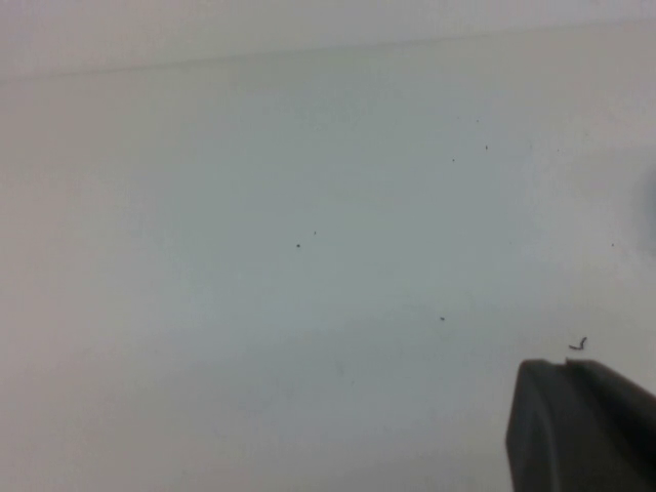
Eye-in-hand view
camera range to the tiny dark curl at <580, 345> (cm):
30.0
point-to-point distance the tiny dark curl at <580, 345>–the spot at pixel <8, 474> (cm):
26.3
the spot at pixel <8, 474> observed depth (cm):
26.7
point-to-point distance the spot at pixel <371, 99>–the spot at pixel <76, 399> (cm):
31.6
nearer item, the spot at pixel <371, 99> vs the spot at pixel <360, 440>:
spot at pixel <360, 440>
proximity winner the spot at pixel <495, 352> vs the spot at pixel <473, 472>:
spot at pixel <473, 472>
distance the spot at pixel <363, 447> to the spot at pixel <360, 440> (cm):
0.4
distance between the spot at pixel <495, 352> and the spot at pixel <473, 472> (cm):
6.5
